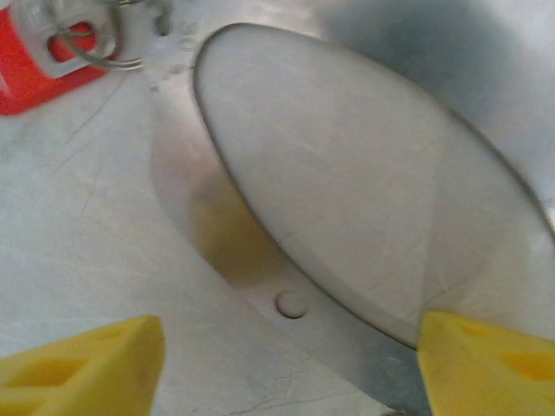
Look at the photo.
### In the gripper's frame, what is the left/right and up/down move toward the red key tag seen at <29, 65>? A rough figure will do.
left by 7 cm and up by 6 cm

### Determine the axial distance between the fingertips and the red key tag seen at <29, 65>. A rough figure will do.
3 cm

